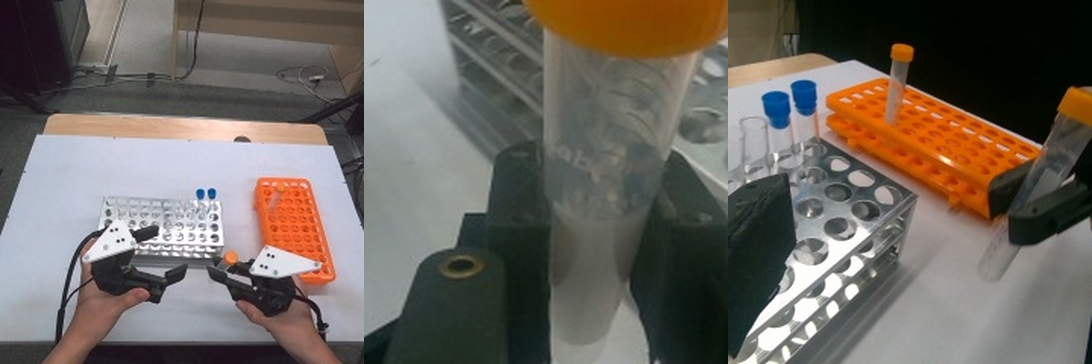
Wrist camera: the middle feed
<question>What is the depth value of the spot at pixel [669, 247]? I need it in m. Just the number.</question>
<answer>0.078</answer>
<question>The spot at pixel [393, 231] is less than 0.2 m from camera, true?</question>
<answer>nope</answer>
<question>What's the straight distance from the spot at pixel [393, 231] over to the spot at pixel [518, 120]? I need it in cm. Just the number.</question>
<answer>8.7</answer>
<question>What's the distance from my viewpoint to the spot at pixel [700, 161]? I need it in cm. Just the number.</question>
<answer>16.9</answer>
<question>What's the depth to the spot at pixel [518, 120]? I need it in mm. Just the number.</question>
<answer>282</answer>
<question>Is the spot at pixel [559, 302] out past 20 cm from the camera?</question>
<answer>nope</answer>
